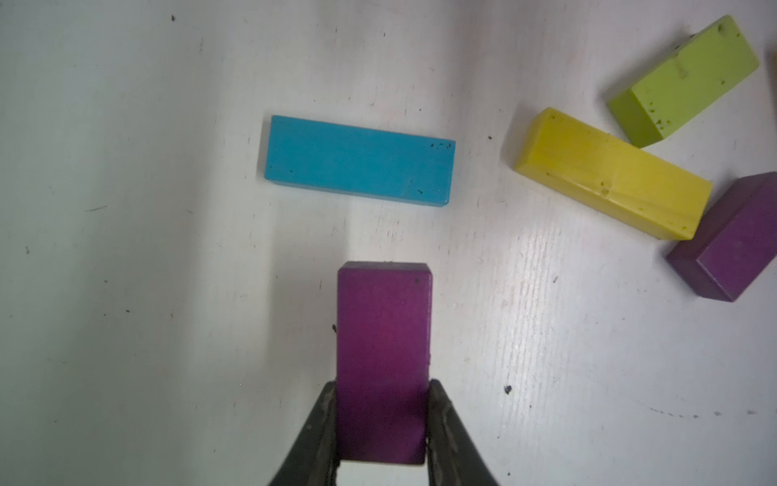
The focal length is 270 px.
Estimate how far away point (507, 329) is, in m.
0.14
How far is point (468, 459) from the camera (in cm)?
6.2
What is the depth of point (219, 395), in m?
0.14
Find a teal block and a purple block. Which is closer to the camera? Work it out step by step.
Teal block: pixel (360, 160), depth ≈ 13.1 cm
Purple block: pixel (383, 358), depth ≈ 8.3 cm
Comparison: 8.3 < 13.1
Closer: purple block
